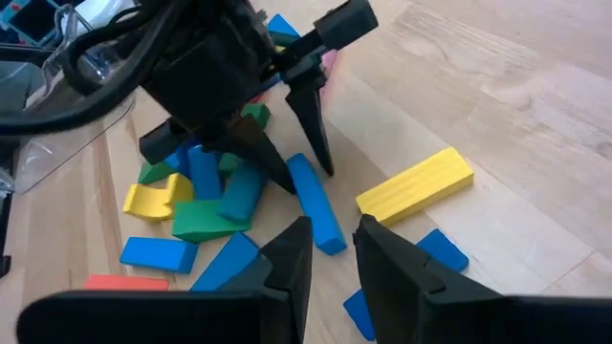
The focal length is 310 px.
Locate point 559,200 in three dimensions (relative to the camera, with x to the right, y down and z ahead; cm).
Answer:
(14.1, 1.5, 17.3)

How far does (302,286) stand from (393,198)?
0.459ft

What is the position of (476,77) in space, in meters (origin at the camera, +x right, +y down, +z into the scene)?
(0.126, -0.071, 0.231)

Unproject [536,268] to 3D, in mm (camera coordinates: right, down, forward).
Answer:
(121, 51, 162)

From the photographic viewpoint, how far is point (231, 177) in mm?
268

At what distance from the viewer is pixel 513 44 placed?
23.1cm

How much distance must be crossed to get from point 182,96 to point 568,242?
0.702ft

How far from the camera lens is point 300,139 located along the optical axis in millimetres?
275

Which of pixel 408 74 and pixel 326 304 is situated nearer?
pixel 326 304

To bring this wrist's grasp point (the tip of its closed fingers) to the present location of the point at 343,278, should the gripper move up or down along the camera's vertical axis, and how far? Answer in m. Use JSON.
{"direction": "down", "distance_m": 0.050}

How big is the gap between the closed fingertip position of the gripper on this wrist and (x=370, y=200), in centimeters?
10.1

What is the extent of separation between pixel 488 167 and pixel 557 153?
0.04 meters

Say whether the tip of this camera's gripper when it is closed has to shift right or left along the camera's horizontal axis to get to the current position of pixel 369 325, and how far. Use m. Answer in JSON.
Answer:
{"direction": "right", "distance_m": 0.023}

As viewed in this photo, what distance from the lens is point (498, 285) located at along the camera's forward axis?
0.17 metres

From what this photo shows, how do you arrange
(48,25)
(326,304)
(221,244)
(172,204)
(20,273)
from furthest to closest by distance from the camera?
(48,25), (20,273), (172,204), (221,244), (326,304)

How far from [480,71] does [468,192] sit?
101 mm

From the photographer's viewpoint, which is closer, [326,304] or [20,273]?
[326,304]

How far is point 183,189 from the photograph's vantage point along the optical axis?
0.30 metres

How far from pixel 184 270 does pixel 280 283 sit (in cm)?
22.0

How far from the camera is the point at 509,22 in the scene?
24.2 centimetres

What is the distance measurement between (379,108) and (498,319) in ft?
0.75

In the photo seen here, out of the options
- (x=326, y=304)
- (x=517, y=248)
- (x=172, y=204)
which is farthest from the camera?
(x=172, y=204)

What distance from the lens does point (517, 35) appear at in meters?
0.23

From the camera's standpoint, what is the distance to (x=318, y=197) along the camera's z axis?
22.4 cm

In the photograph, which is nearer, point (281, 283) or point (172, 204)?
point (281, 283)

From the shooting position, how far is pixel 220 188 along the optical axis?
0.930 ft

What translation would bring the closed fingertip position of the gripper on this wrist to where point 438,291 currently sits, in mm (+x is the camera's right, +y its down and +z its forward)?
(14, 4, -51)
